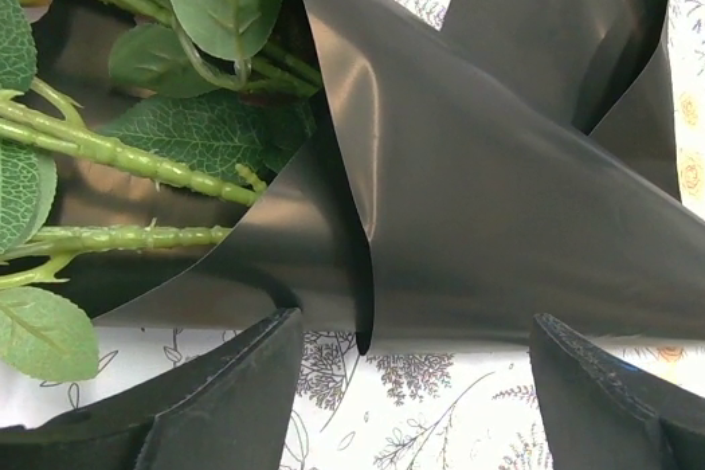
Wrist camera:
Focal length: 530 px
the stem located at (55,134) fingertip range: 10.3 centimetres
